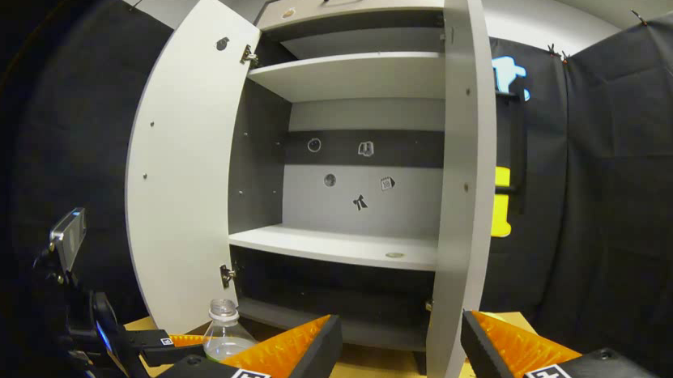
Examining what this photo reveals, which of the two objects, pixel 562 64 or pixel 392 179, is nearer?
pixel 392 179

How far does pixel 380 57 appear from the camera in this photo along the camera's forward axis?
0.467 meters

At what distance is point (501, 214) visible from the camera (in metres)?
0.834

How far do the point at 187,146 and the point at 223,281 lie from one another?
345mm

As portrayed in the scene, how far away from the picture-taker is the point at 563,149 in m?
0.778

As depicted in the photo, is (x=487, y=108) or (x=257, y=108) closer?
(x=487, y=108)

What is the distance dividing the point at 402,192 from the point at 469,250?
0.512m

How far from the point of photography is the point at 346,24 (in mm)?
542

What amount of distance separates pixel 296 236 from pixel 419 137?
436mm

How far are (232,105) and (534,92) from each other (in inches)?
46.73

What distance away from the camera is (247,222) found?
640mm

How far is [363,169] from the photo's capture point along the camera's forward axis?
0.713 meters

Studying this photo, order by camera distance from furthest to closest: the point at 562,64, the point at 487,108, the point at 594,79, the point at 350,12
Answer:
the point at 562,64 → the point at 594,79 → the point at 350,12 → the point at 487,108

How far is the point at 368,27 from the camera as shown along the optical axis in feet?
1.792

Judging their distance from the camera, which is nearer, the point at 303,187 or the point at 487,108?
the point at 487,108

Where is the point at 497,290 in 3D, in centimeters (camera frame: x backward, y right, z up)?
(-83.0, 63.8, -47.6)

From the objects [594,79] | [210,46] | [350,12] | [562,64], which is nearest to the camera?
[210,46]

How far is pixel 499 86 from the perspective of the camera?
2.860ft

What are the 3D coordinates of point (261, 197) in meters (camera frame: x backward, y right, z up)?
(-0.694, -0.207, -0.023)

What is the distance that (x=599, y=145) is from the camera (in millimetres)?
606

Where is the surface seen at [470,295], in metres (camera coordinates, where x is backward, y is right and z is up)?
(-0.172, 0.104, -0.099)

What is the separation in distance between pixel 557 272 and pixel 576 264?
0.106 metres

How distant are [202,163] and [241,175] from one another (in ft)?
0.456
